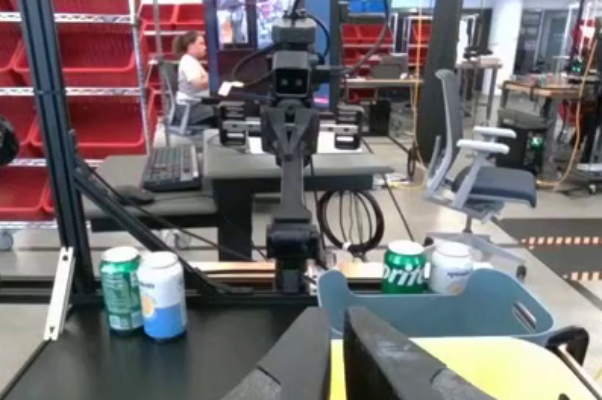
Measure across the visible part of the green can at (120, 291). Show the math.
Actual span ≈ 13.3 cm
Opposite edges: (119, 247), (122, 334)
Apparent span = √((122 − 119)² + (334 − 247)²) = 87 px
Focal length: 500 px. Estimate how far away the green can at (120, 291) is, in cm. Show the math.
Distance = focal length × actual span / apparent span = 500 × 13.3 / 87 = 76.4 cm
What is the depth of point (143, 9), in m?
2.28
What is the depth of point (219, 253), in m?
1.14
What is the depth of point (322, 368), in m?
0.07
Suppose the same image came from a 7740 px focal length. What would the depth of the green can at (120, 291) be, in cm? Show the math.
Distance = focal length × actual span / apparent span = 7740 × 13.3 / 87 = 1183.2 cm
